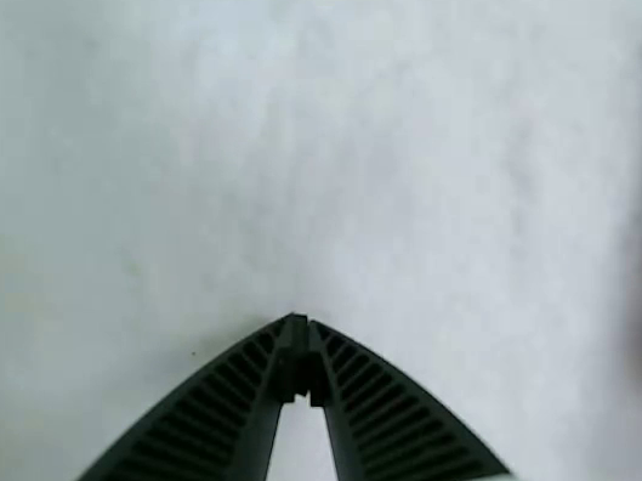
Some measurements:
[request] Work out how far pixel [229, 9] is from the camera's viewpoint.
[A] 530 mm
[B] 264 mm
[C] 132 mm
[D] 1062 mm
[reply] [C] 132 mm
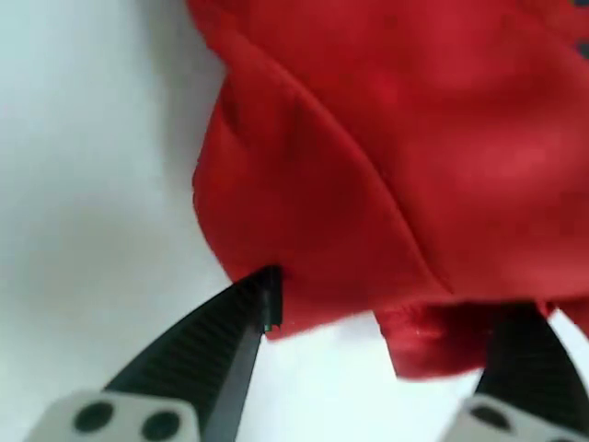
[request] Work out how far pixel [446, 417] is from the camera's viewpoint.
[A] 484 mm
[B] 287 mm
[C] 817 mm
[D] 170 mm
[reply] [D] 170 mm
